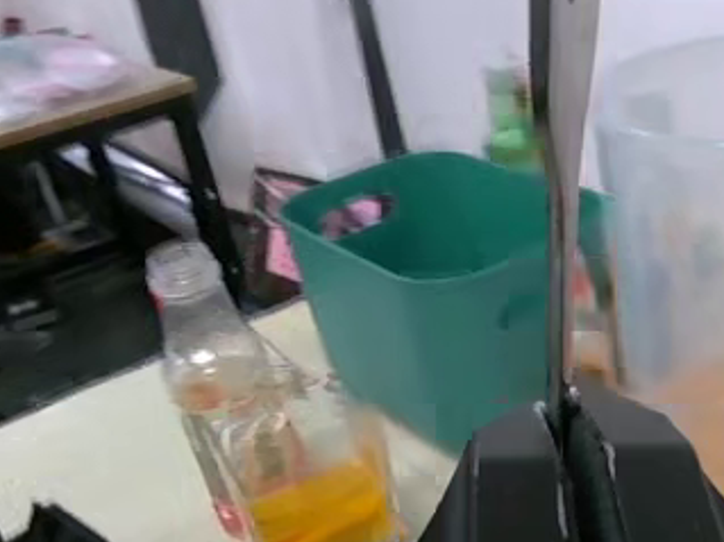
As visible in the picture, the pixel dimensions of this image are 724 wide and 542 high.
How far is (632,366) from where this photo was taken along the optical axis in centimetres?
51.0

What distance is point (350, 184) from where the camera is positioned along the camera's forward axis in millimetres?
781

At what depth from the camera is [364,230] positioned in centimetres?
78.2

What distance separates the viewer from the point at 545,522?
0.214 feet

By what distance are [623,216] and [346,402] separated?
182 mm

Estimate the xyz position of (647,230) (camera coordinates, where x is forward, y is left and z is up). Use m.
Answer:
(0.447, -0.146, 0.021)

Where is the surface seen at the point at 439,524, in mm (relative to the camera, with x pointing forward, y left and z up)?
(71, -6, -21)

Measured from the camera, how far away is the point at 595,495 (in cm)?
7.1

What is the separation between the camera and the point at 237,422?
0.494 m

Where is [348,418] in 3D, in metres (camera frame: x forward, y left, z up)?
(0.496, 0.007, -0.081)

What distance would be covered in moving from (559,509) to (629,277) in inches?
17.11

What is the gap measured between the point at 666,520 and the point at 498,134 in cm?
80.8

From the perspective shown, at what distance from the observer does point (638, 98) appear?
49.3 centimetres

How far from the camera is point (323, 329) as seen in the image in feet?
2.447

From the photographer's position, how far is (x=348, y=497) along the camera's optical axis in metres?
0.503
